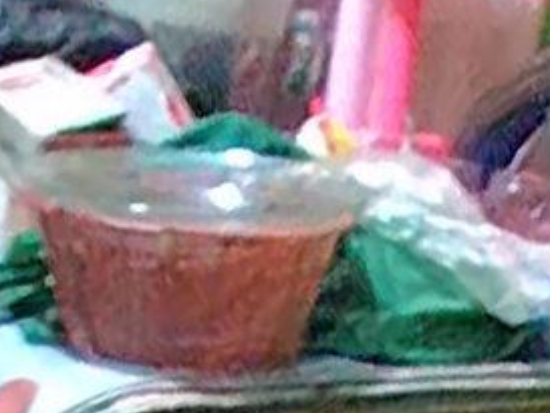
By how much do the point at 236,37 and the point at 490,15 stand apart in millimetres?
245

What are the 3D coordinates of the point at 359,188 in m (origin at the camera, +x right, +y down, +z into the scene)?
(0.055, -0.012, 0.836)

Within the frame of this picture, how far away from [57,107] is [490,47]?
413mm

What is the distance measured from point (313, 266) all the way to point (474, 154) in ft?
1.219

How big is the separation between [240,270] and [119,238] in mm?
73

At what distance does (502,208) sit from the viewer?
1123 mm

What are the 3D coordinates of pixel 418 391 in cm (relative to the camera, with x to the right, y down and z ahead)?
(8.9, 11.6, 79.0)

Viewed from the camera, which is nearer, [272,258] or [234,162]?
[272,258]

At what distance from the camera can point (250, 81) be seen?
1323 mm

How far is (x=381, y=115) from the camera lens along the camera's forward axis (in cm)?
121.9

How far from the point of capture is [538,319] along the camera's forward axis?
0.816m

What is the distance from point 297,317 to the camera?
2.646 feet

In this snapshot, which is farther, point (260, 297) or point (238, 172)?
point (238, 172)

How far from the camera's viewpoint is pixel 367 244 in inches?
32.04

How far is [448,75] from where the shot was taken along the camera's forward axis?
1238 mm

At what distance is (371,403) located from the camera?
2.542 ft

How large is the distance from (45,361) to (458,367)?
0.830ft

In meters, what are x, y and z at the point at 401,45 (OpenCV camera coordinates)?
(0.118, -0.151, 1.195)

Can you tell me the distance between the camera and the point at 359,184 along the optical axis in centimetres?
83.8

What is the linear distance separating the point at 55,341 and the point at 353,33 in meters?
0.485
